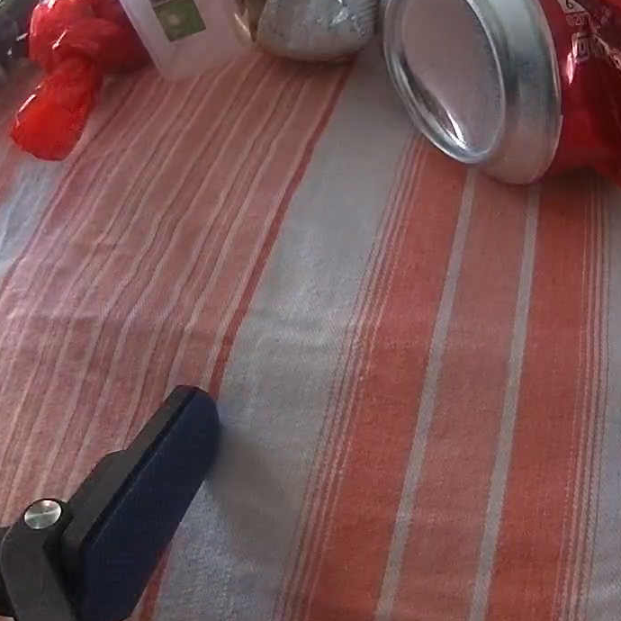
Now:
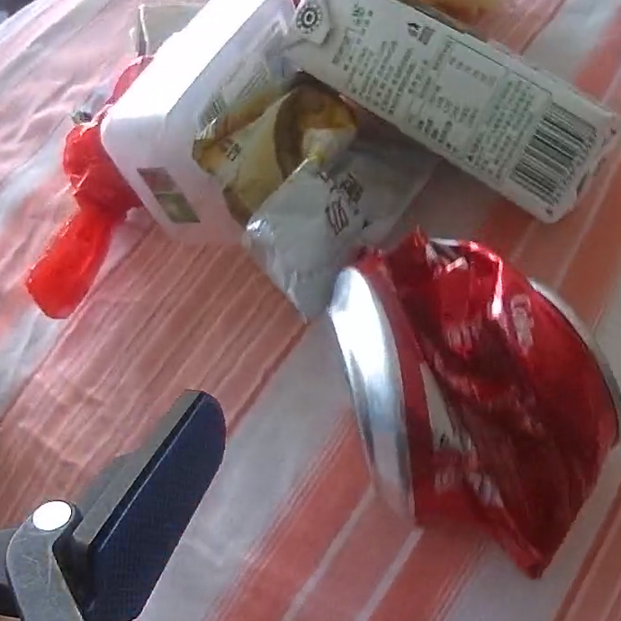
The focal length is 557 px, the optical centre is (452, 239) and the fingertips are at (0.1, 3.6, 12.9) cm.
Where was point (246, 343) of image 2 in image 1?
[274, 131]
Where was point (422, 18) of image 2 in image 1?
out of view
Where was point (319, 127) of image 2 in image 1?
out of view
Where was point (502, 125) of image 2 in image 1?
out of view
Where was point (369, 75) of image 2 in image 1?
out of view
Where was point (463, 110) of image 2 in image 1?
out of view
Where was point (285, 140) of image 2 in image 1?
out of view
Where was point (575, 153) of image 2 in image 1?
out of view
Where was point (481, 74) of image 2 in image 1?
out of view
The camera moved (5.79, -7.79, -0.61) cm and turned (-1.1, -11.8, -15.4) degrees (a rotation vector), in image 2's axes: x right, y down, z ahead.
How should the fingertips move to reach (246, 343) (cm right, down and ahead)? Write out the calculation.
Same point in image 1: (274, 131)
Lens distortion: large, but it has little effect on this depth
With the camera's turn undone = (274, 131) rotated by (1.1, 11.8, 15.4) degrees = (427, 97)
Disparity in y = 97 − 343 = -246 px
Pixels from centre = 97 − 239 = -142 px
Depth = (focal length × move down − pixels from centre × move ahead) / disparity = (557 × (-7.79) − (-142) × (-0.61)) / (-246) = (-4339.03 − 86.62) / (-246) = -4425.65 / (-246) = 18.0 cm
Right of the camera ≈ -7.1 cm
Down from the camera ≈ 3.6 cm
From the fingertips = (right, down, depth) − fingertips = (-7.1, 3.6, 18.0) − (0.1, 3.6, 12.9) = (-7.2, 0.0, 5.1) cm
Between the fingers? no
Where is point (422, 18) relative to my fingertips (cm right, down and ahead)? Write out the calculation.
Same point in image 1: out of view, so can't triangulate
Depth by eye ≈ 16.6 cm
Right of the camera ≈ -1.0 cm
Down from the camera ≈ -7.0 cm
From the fingertips = (right, down, depth) − fingertips = (-1.0, -7.0, 16.6) − (0.1, 3.6, 12.9) = (-1.1, -10.6, 3.7) cm
Between the fingers? no
